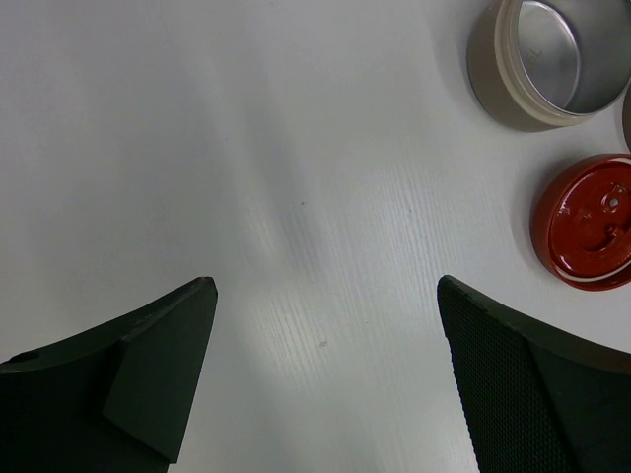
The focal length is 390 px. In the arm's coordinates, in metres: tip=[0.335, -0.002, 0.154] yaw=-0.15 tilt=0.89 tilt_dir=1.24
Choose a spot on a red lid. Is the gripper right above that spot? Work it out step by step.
Red lid: pixel (582, 217)
Where the gripper would land: (284, 264)
Error right in the image ≈ 0.248 m
Error up in the image ≈ 0.037 m
Image right, in the arm's axes = (cos(yaw), sin(yaw)) = (cos(-0.15), sin(-0.15)) = (0.989, -0.149)
Image up, in the arm's axes = (-sin(yaw), cos(yaw)) = (0.149, 0.989)
Move = error right × image right + error up × image up = 0.248 × (0.989, -0.149) + 0.037 × (0.149, 0.989) = (0.251, 0.000) m
Target = tip + move = (0.335, -0.002) + (0.251, 0.000) = (0.586, -0.002) m
Length of the move = √(0.251² + 0.000²) = 0.251 m
Lined up (within 0.02 m)? 0.251 ≥ 0.02, so no
